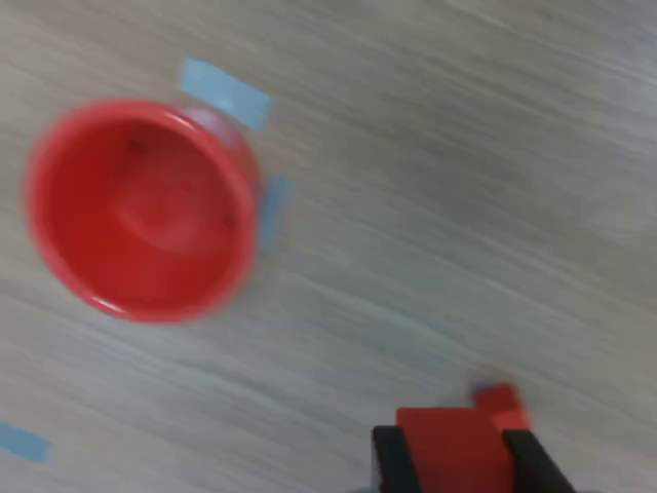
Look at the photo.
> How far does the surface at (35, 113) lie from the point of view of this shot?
approx. 32.4cm
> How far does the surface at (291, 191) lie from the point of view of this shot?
approx. 33.0cm
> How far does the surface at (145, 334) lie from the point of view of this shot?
approx. 36.4cm
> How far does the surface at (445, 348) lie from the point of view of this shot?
approx. 35.6cm
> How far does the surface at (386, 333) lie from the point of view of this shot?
approx. 35.5cm
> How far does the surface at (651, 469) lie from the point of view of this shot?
approx. 37.4cm
